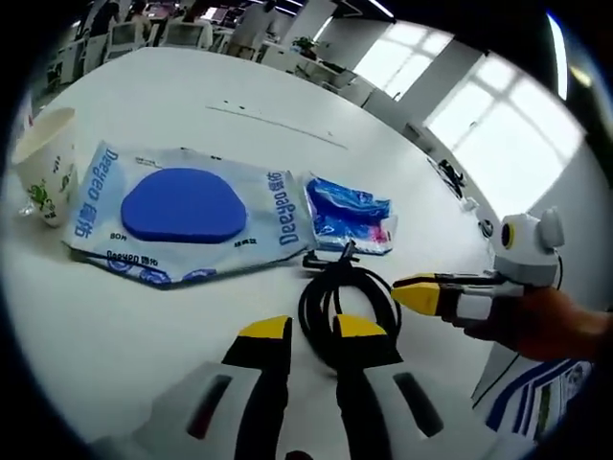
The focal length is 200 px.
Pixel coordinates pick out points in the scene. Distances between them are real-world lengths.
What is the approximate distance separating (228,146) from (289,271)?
17.5cm

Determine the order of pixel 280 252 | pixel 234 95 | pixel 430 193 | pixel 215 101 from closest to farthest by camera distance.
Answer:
pixel 280 252, pixel 215 101, pixel 234 95, pixel 430 193

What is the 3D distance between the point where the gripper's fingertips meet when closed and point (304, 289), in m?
0.043

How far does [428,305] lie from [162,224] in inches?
9.02

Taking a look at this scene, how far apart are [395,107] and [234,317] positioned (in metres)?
1.800

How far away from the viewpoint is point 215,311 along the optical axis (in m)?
0.121

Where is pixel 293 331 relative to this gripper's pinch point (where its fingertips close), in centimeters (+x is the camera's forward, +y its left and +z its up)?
(1.8, 1.2, -2.9)

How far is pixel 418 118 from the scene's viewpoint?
2211 mm

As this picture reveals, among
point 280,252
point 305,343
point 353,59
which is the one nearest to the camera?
point 305,343

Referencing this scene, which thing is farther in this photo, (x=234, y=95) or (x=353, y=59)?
(x=353, y=59)

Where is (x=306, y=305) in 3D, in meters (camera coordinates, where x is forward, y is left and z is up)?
(0.153, 0.004, -0.061)

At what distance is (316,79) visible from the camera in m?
2.550

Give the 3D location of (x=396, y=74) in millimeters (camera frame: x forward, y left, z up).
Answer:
(2511, -1435, 2628)

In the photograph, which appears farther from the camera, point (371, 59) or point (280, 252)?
point (371, 59)

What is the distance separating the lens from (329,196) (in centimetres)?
21.4

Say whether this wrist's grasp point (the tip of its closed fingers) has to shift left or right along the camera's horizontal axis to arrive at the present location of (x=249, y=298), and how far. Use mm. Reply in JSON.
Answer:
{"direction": "left", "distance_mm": 44}

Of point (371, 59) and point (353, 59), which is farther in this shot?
point (353, 59)

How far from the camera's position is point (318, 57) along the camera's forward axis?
8.082ft

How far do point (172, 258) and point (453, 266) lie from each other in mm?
499

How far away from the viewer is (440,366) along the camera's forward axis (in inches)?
7.39

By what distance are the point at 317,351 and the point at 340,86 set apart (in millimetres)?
3100

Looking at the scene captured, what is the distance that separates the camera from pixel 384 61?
8.736 ft

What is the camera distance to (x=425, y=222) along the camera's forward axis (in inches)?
16.21

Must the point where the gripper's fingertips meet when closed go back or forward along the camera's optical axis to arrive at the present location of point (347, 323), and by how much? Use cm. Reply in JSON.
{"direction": "back", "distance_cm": 3.3}

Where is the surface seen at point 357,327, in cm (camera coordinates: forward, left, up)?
(8.7, -2.2, -4.8)

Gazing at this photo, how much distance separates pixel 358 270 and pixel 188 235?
0.158 metres

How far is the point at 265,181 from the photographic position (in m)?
0.200
